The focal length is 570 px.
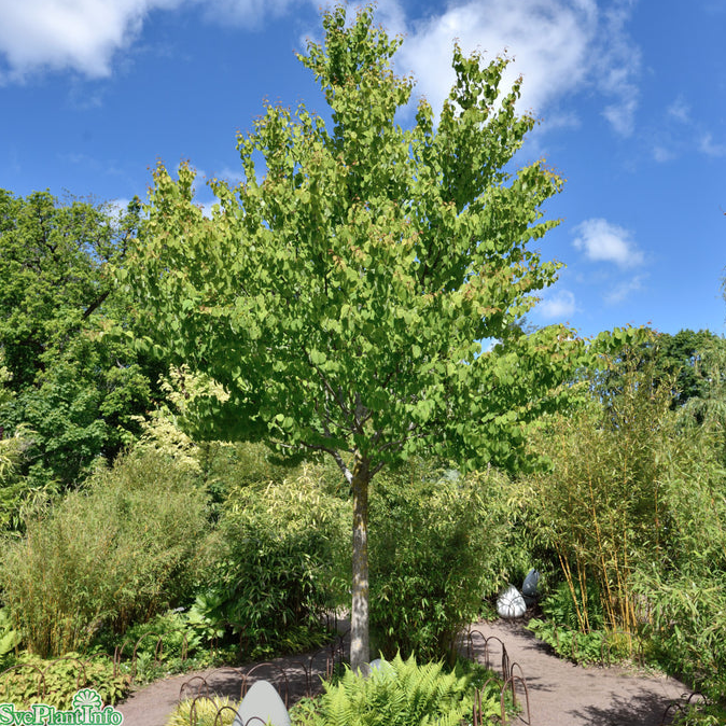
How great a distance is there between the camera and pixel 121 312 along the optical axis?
18599 millimetres

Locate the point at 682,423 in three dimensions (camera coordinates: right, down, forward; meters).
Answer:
(5.38, 1.02, 9.57)

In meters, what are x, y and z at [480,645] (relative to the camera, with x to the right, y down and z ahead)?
(1.85, 4.43, 8.87)

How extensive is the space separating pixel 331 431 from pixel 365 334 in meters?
1.42

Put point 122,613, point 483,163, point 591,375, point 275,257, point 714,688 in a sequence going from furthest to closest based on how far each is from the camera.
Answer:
1. point 591,375
2. point 122,613
3. point 483,163
4. point 275,257
5. point 714,688

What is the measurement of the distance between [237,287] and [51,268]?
16.6 metres

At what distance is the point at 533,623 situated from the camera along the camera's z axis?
9.37m

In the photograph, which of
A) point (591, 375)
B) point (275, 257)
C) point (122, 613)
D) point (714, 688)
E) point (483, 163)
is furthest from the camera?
point (591, 375)

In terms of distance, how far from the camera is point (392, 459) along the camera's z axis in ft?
18.1

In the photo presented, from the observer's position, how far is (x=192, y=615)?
8505mm

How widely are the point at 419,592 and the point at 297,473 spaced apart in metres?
4.59

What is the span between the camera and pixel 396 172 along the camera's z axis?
6671mm

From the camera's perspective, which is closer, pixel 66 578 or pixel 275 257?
pixel 275 257

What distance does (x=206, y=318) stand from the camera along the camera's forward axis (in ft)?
18.7

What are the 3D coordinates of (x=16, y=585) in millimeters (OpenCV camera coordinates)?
(-4311, 2768, 7005)

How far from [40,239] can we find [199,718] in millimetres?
18750

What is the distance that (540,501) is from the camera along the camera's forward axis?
917cm

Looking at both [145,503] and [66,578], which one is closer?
[66,578]

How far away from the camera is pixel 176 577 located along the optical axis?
351 inches

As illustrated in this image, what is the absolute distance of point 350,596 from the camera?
758cm

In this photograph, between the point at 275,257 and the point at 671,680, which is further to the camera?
the point at 671,680

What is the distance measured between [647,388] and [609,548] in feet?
7.42

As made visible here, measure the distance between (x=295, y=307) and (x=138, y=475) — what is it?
317 inches
